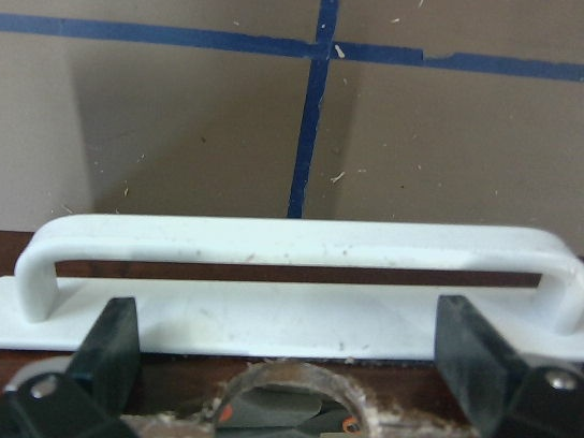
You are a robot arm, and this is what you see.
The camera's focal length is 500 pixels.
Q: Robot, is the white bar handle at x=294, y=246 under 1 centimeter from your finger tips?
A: No.
